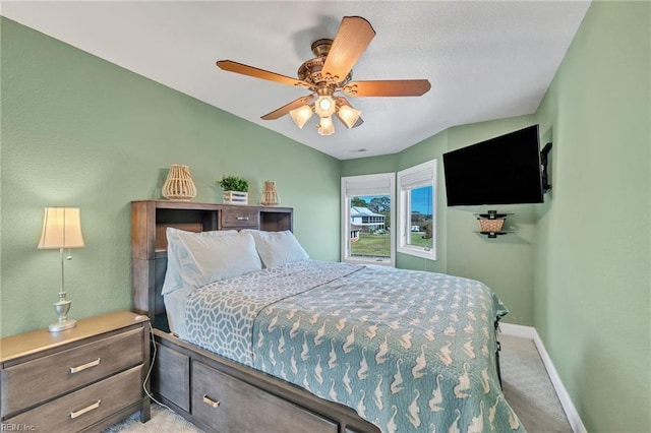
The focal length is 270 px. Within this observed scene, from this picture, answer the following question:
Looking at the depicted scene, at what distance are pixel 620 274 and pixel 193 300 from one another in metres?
2.40

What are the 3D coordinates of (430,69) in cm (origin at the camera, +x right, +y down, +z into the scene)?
(84, -117, 213)

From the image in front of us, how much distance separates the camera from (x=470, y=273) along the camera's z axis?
3.36m

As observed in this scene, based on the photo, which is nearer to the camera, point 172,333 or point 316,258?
point 172,333

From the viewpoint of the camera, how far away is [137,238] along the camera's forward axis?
7.04 feet

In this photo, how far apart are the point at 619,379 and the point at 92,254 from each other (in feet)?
10.6

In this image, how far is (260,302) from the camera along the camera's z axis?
5.48 ft

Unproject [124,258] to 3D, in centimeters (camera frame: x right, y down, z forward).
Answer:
(-162, 34, 216)

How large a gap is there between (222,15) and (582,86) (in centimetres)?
228

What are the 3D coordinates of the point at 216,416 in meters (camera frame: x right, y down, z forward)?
(-0.67, 1.23, 1.65)

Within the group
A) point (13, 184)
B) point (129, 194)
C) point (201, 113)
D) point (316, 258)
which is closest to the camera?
point (13, 184)

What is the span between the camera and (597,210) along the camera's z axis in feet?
4.91

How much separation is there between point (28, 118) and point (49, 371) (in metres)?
1.55

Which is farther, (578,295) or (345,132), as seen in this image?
(345,132)

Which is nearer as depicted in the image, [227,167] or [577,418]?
[577,418]

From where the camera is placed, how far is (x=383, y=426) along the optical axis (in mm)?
1106

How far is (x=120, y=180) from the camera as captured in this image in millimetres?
2148

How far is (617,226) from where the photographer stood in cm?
128

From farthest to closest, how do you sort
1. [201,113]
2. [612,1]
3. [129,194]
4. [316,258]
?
[316,258], [201,113], [129,194], [612,1]

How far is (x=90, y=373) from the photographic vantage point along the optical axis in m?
1.62

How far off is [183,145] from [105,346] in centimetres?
177

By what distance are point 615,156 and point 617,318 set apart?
2.57 ft

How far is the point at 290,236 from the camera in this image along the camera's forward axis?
125 inches
